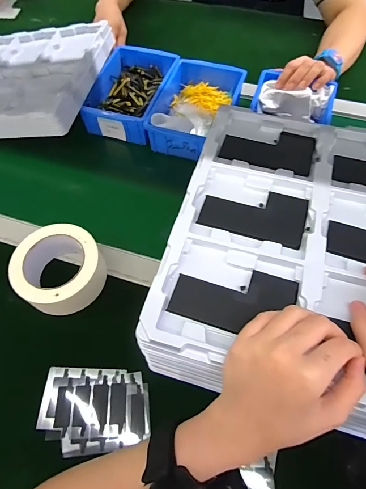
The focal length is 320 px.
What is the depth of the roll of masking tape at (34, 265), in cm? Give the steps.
Edges: (8, 269), (106, 269)
Actual span ≈ 13.1 cm
Apparent span = 106 − 8 = 98 px
Distance = focal length × actual span ÷ apparent span = 320 × 13.1 ÷ 98 = 42.8 cm
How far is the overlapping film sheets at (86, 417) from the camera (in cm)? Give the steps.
Edges: (38, 415), (150, 415)
Actual span ≈ 12.8 cm
Apparent span = 150 − 38 = 112 px
Distance = focal length × actual span ÷ apparent span = 320 × 12.8 ÷ 112 = 36.6 cm
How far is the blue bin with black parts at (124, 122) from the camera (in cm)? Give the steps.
Edges: (144, 48), (109, 137)
Actual span ≈ 17.9 cm
Apparent span = √((144 − 109)² + (137 − 48)²) = 96 px
Distance = focal length × actual span ÷ apparent span = 320 × 17.9 ÷ 96 = 59.7 cm
